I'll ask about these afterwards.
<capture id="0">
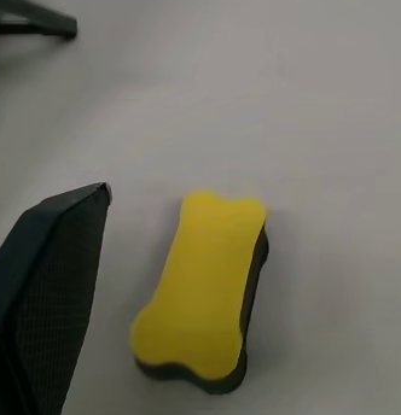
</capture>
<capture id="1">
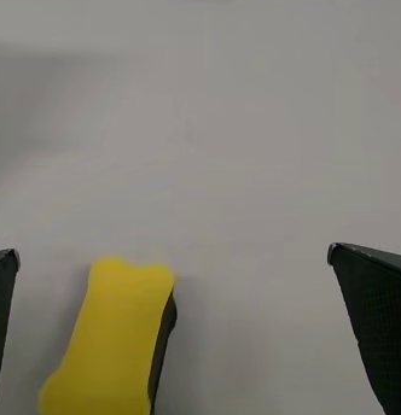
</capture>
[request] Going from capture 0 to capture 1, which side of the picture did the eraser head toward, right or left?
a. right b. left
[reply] b
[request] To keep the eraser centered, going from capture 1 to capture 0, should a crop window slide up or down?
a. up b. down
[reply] a
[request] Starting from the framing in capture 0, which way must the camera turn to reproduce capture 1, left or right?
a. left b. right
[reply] b
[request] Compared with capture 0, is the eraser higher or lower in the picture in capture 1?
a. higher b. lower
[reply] b
